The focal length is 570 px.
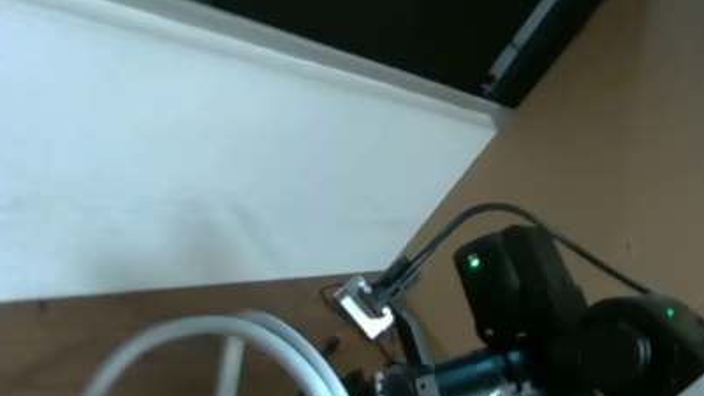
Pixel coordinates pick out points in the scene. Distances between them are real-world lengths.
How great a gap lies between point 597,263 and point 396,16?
1.569 feet

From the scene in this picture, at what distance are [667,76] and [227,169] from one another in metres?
0.64

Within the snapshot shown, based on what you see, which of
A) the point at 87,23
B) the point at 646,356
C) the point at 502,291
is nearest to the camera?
the point at 646,356

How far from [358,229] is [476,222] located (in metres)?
0.22

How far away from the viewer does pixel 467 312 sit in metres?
1.02

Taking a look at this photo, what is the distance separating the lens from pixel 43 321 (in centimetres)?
64.2

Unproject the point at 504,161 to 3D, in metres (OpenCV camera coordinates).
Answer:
(0.264, -0.064, 0.993)

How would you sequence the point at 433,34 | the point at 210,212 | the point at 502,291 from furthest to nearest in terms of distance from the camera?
the point at 433,34
the point at 210,212
the point at 502,291

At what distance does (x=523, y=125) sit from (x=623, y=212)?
0.722 ft

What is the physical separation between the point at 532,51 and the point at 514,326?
2.394 ft

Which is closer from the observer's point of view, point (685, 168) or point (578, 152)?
point (685, 168)

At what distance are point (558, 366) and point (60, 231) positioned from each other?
1.700 feet

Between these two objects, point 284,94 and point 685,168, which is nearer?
point 284,94

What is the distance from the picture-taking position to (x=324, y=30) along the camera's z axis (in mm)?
776

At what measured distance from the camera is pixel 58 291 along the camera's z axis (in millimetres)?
671

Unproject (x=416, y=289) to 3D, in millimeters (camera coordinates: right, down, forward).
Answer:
(124, 176, 1101)

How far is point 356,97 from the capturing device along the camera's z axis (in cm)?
73.5

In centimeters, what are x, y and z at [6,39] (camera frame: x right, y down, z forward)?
(-27.2, -12.5, 44.9)

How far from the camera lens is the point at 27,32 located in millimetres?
454

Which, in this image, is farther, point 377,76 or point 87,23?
point 377,76

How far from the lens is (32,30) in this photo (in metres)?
0.46

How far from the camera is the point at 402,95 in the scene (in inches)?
31.02

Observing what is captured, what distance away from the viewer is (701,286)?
785 millimetres
